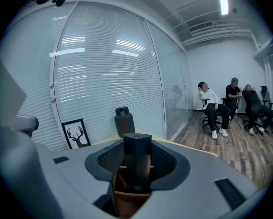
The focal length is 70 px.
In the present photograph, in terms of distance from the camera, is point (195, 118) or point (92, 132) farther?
point (195, 118)

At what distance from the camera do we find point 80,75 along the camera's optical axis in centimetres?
37.9

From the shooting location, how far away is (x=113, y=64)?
0.51 meters

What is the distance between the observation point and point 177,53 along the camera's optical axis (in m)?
1.27

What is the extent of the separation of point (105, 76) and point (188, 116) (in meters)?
2.24

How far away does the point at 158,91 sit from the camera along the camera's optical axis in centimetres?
84.4

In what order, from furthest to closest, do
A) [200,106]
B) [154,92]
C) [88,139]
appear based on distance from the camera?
[200,106] > [154,92] > [88,139]

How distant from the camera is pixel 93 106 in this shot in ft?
1.50

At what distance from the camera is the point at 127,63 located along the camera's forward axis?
0.58m

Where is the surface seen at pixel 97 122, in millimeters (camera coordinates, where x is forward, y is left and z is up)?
(475, 306, -101)

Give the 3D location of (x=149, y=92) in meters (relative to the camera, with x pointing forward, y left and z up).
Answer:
(0.754, -0.149, 0.196)

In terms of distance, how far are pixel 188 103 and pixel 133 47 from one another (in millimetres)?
1936

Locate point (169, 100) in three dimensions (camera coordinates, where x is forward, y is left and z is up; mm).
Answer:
(995, -524, 148)

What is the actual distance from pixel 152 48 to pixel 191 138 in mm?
1775

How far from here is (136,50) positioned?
2.010 feet

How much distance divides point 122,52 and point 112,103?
517mm

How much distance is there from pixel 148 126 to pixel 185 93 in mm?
1465

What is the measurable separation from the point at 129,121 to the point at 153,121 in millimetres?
489

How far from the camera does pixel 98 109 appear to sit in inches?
18.87

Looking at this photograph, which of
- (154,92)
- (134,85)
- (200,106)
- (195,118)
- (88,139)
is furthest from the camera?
(200,106)

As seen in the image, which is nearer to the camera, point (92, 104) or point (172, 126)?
point (92, 104)

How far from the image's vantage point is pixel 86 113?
0.43 metres

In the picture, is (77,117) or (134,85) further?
(134,85)
